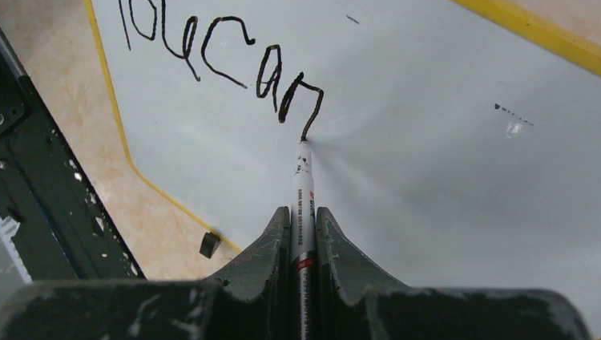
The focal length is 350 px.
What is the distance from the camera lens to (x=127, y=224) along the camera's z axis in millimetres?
393

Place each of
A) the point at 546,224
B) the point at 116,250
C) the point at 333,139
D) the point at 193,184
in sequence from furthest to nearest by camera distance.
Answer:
1. the point at 116,250
2. the point at 193,184
3. the point at 333,139
4. the point at 546,224

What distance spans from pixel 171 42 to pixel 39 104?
0.315m

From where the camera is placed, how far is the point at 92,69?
40.7cm

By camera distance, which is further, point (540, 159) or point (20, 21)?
point (20, 21)

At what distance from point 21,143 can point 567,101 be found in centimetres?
52.4

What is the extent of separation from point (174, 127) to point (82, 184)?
0.688ft

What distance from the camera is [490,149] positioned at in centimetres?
14.3

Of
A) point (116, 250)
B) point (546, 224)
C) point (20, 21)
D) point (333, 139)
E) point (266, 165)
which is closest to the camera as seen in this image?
point (546, 224)

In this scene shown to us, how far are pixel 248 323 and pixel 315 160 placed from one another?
16.4 cm

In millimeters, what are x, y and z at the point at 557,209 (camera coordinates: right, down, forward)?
(111, 17, 143)

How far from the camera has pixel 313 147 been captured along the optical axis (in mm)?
200

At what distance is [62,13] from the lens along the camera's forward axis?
1.372ft

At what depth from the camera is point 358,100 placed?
0.164 metres

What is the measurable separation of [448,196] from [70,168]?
41.6 cm

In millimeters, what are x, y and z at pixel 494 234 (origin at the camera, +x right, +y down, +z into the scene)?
(96, 32, 166)

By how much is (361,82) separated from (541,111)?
7.2 centimetres

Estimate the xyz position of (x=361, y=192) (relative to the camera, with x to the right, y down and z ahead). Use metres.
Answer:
(0.035, 0.013, 0.200)

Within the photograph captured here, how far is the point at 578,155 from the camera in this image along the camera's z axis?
0.413ft

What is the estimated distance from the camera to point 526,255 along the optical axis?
6.42 inches

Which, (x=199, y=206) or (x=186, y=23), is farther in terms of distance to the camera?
(x=199, y=206)

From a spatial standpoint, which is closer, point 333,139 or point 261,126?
point 333,139

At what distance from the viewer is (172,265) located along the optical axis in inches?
14.93
